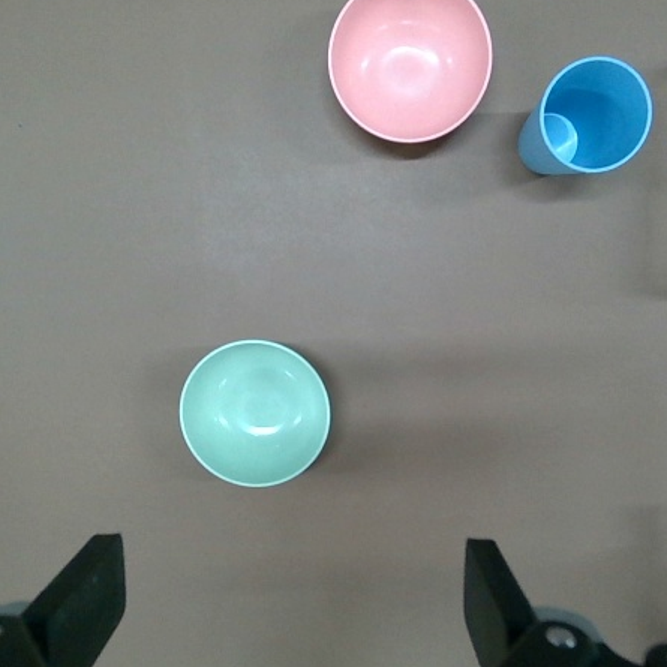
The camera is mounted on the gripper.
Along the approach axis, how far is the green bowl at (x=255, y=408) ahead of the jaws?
approximately 40cm
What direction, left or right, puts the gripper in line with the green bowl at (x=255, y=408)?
left
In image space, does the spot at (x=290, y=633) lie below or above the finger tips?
below
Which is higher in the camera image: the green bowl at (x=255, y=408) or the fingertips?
the green bowl at (x=255, y=408)
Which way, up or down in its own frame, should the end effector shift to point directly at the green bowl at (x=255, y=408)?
down
